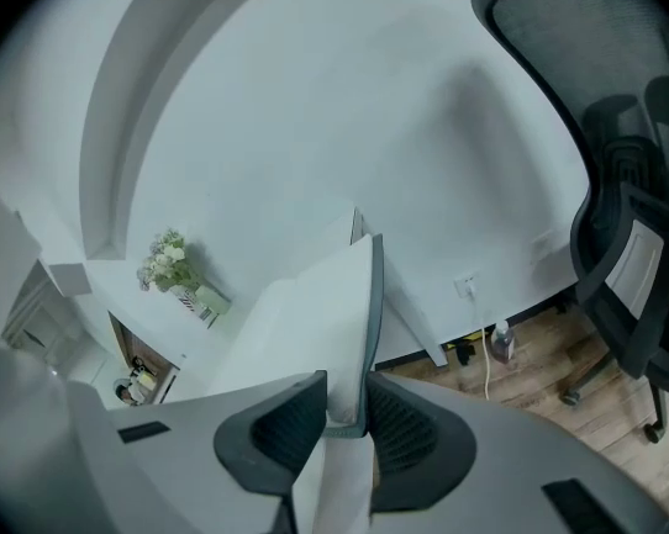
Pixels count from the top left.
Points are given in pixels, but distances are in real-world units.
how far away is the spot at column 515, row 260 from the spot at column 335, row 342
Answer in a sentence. I get 0.637 meters.
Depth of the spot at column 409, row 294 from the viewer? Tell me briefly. 0.556 meters or so.
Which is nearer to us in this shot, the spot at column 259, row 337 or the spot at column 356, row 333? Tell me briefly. Looks like the spot at column 356, row 333.
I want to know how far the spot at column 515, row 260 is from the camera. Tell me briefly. Close to 0.432 meters.
